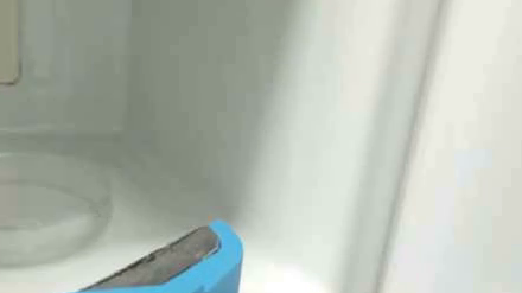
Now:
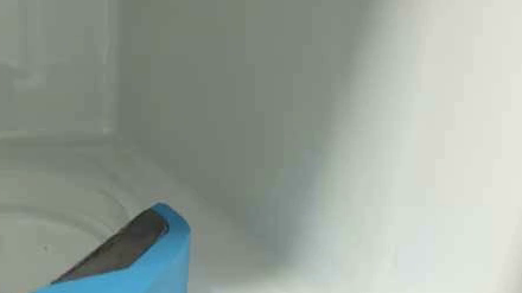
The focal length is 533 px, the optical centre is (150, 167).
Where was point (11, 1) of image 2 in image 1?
[43, 22]
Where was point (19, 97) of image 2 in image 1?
[46, 99]
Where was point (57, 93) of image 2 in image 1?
[77, 97]
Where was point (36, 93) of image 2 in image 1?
[60, 96]
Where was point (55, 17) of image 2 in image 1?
[77, 35]
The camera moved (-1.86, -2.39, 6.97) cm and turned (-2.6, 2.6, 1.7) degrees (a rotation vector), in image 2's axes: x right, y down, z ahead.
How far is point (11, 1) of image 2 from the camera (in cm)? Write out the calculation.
Same point in image 1: (43, 22)
Lens distortion: small
With the camera's turn undone = (43, 22) rotated by (2.6, -2.6, -1.7) degrees = (11, -2)
Shift in y = -2 - 1 = -3 px, too small to triangulate
Depth by eye: about 31.1 cm
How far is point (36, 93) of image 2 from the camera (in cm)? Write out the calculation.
Same point in image 1: (60, 96)
Lens distortion: small
With the camera's turn undone = (60, 96) rotated by (2.6, -2.6, -1.7) degrees = (32, 74)
Shift in y = 74 - 93 = -19 px
Pixels from centre = 74 - 167 = -93 px
Depth = (focal length * move down - pixels from centre * move ahead) / shift = (533 * (-2.39) - (-93) * 6.97) / (-19) = (-1273.87 - (-648.21)) / (-19) = -625.66 / (-19) = 32.9 cm
